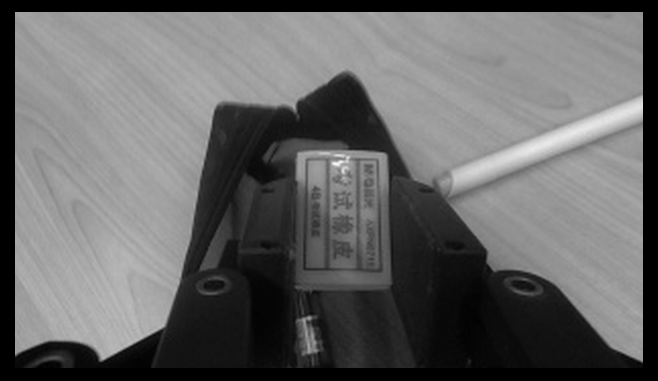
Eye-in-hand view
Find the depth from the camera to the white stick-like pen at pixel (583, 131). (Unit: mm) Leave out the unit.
219
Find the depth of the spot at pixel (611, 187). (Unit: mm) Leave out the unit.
217
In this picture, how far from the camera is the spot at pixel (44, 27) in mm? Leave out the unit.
299
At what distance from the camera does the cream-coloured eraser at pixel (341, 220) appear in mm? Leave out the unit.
111
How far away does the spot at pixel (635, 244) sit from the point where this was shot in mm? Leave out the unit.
205
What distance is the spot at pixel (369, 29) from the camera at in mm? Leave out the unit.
270
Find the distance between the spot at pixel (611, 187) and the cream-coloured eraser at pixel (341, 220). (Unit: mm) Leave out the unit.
168
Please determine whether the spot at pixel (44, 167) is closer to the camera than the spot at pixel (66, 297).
No
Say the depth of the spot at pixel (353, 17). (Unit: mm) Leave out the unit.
275
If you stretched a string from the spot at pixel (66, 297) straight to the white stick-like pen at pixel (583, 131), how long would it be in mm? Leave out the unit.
269
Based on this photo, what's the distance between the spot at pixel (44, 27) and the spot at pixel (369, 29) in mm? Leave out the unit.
228
